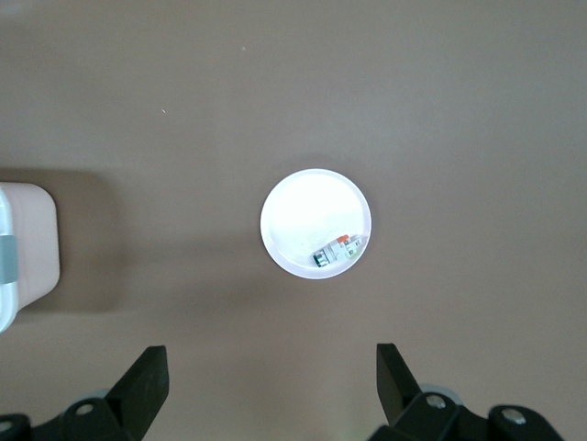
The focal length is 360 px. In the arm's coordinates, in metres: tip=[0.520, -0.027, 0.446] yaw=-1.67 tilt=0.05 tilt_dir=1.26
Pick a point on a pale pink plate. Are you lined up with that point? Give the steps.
Pale pink plate: at (298, 217)
Going straight down, the gripper lands at: (298, 228)
Offset right in the image ~ 0.000 m
Offset up in the image ~ 0.020 m
Image right, in the arm's axes = (cos(yaw), sin(yaw)) = (cos(-1.67), sin(-1.67)) = (-0.099, -0.995)
Image up, in the arm's axes = (-sin(yaw), cos(yaw)) = (0.995, -0.099)
Move = offset right * image right + offset up * image up = 0.000 * (-0.099, -0.995) + 0.020 * (0.995, -0.099) = (0.020, -0.002) m
Goal = tip + move = (0.520, -0.027) + (0.020, -0.002) = (0.540, -0.029) m
Distance to move = sqrt(0.020**2 + (-0.002)**2) = 0.02010 m
Lined up (within 0.02 m)? 0.02010 >= 0.02, so no
